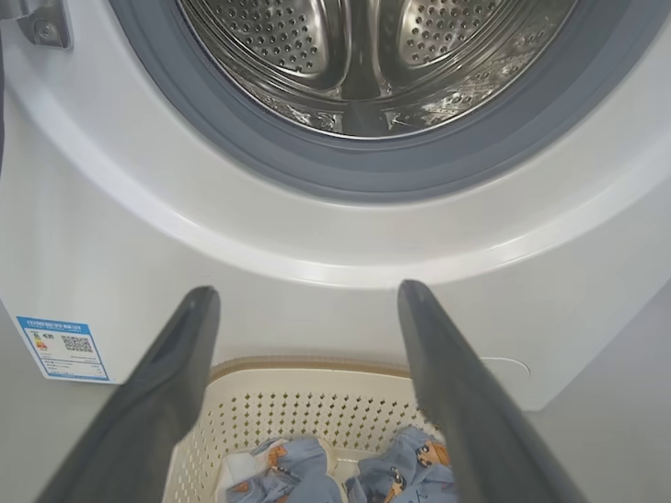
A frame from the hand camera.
The camera sees point [177, 131] at a depth of 31 cm.
From where the picture was taken, point [583, 434] is about 58 cm away.
Point [584, 38] and point [229, 230] sit about 28 cm from each other.
In this image, the depth of point [584, 38] is roughly 29 cm.
Point [583, 434] and point [177, 131] are 59 cm apart.
The distance between the lens and point [587, 226] is 36 cm.
The camera is separated from point [653, 459] by 57 cm.
The 3D distance between point [653, 459] and point [587, 226] comes to 41 cm.
